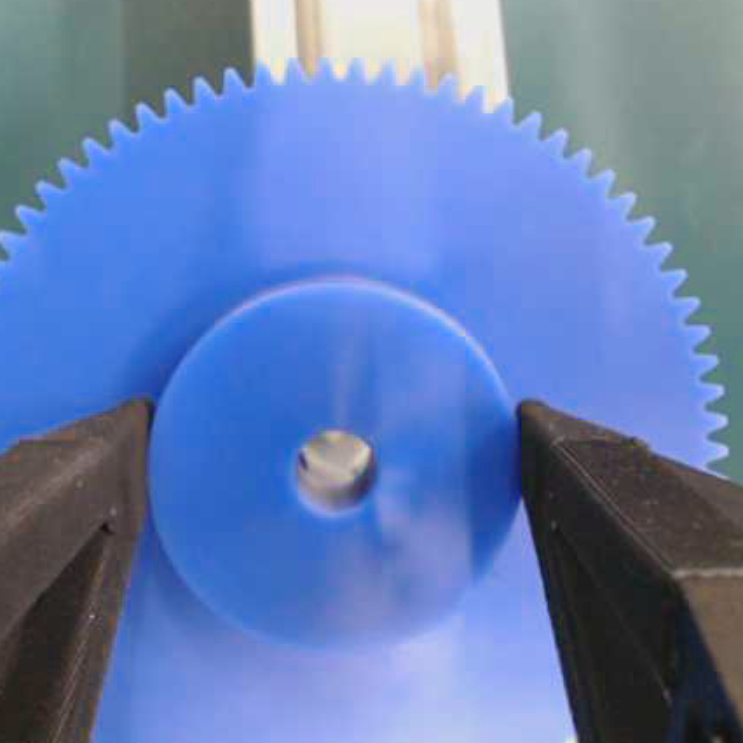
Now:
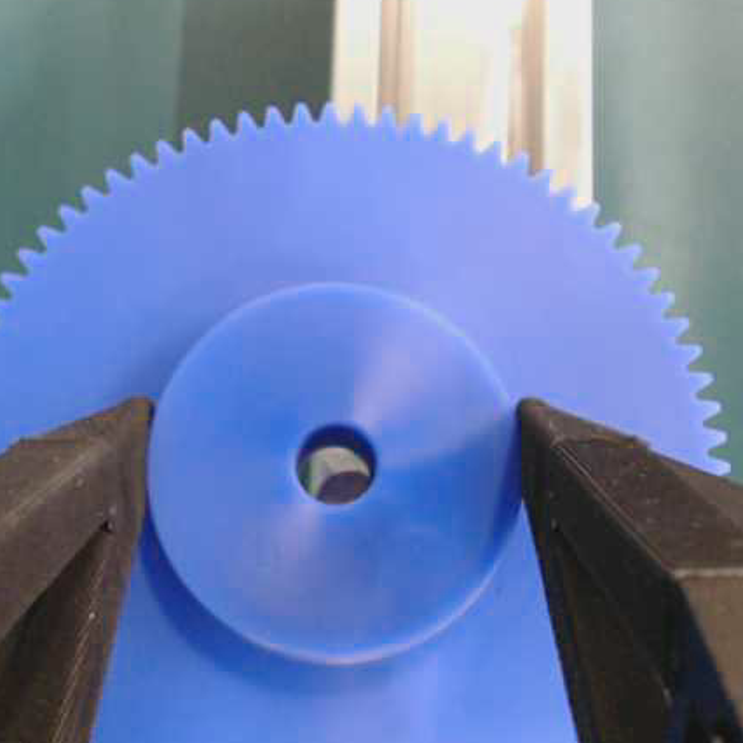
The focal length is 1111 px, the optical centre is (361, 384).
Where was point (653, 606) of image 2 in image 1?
on the gripper
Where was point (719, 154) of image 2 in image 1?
[648, 99]
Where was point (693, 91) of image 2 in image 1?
[616, 44]
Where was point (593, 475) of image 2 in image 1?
on the gripper
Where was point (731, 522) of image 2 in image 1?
on the gripper
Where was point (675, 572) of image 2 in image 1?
on the gripper
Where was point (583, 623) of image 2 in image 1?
on the gripper
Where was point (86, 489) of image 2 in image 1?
on the gripper
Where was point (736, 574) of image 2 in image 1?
on the gripper
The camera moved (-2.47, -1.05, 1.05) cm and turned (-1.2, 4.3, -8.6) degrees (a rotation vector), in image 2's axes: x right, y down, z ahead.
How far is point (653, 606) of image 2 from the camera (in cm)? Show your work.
Match in image 1: it moves with the camera, so can't triangulate
Estimated depth: about 10.0 cm
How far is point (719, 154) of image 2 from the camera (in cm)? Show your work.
Match in image 1: (648, 99)
Lens distortion: small
Corrected for the turn = (648, 99) rotated by (1.2, -4.3, 8.6) degrees = (602, 119)
Parallax in x = 602 - 719 = -117 px
Pixels from centre = 602 - 361 = 241 px
Depth = (focal length * move right - pixels from centre * move ahead) / parallax = (1111 * (-2.47) - 241 * 1.05) / (-117) = (-2744.17 - 253.05) / (-117) = -2997.22 / (-117) = 25.6 cm
